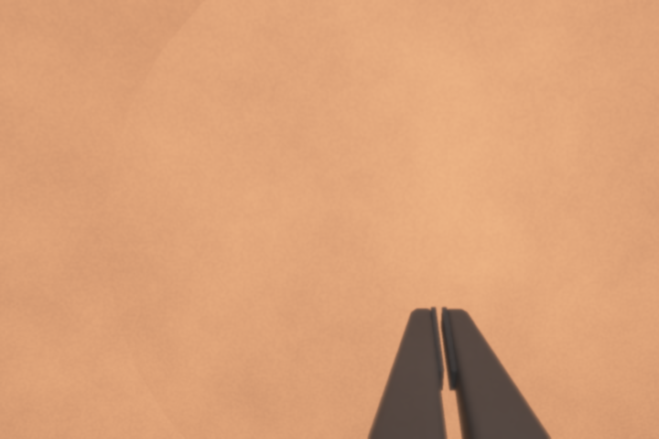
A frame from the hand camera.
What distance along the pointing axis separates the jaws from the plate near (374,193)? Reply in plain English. Looking down the gripper's axis, the fingertips are behind the plate near (374,193) by 3.1 centimetres.
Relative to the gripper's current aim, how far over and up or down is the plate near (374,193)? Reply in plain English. Centering the claw on the plate near (374,193) means moving it 1.2 centimetres left and 1.1 centimetres up.
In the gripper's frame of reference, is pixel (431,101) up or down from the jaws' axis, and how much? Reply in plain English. The vertical component of pixel (431,101)'s offset from the gripper axis, in the wrist image, is 3.1 centimetres up.
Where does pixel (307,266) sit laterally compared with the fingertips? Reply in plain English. In the left-right direction, pixel (307,266) is displaced from the claw by 2.8 centimetres left.
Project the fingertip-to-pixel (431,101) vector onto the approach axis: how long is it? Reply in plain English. Looking down the gripper's axis, the fingertips are behind pixel (431,101) by 3.6 centimetres.
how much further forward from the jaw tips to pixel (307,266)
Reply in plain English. The approach-axis offset between the TCP and pixel (307,266) is 2.7 centimetres.
